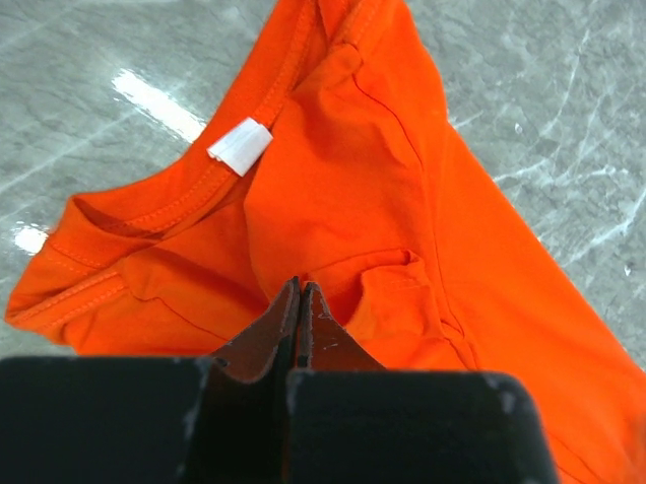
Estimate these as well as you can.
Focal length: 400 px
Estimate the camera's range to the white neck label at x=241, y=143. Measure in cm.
approx. 19.2 cm

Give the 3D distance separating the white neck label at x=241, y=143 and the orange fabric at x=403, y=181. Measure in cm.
approx. 10.2 cm

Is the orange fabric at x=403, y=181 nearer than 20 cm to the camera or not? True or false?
false

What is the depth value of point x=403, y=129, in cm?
approx. 23.5 cm

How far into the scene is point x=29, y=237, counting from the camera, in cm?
approx. 19.4 cm

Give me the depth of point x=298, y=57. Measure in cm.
approx. 21.3 cm

